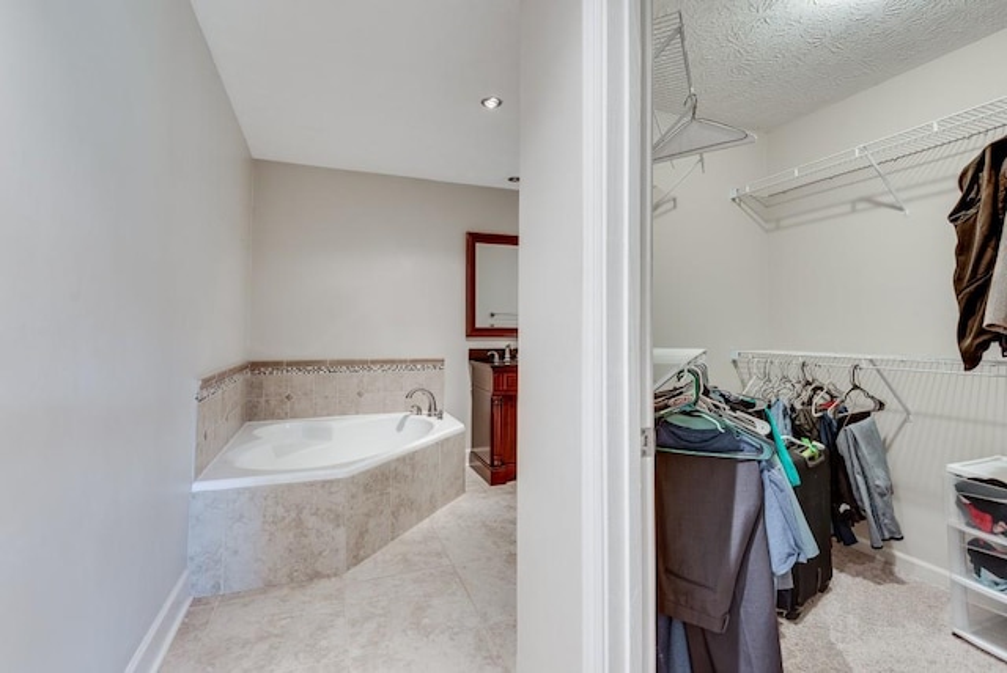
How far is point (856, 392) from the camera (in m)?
2.244
